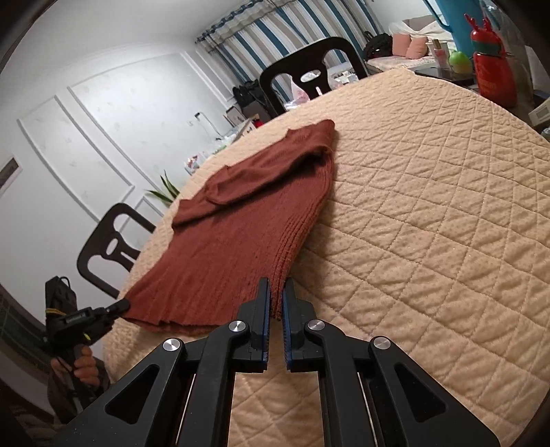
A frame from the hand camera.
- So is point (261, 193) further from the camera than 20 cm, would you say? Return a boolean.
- true
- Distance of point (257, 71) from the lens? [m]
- approx. 3.250 m
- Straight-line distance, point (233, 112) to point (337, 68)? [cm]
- approx. 202.1 cm
